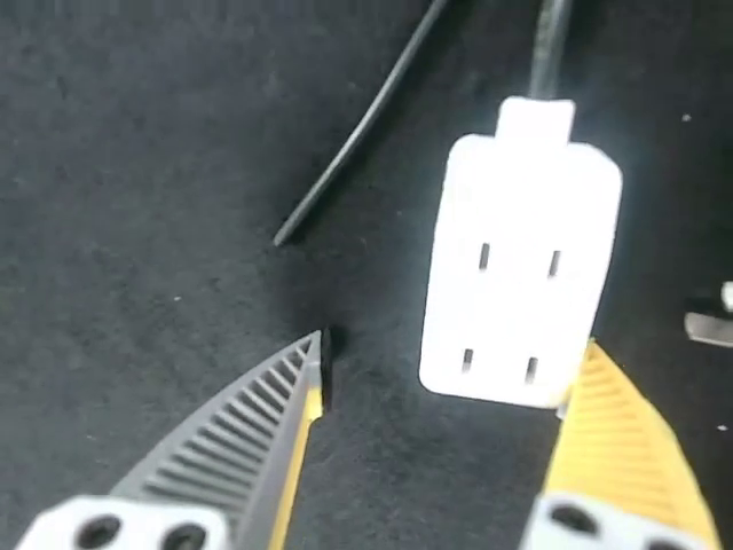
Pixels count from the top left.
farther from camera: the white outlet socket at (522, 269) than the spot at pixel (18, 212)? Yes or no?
no

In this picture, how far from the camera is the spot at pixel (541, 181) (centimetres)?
about 8.9 cm

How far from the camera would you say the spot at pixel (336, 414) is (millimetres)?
about 130 mm

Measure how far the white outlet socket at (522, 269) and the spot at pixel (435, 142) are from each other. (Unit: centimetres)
about 3.1 cm

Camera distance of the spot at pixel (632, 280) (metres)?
about 0.114 m

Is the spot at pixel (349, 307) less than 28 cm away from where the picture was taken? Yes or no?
yes

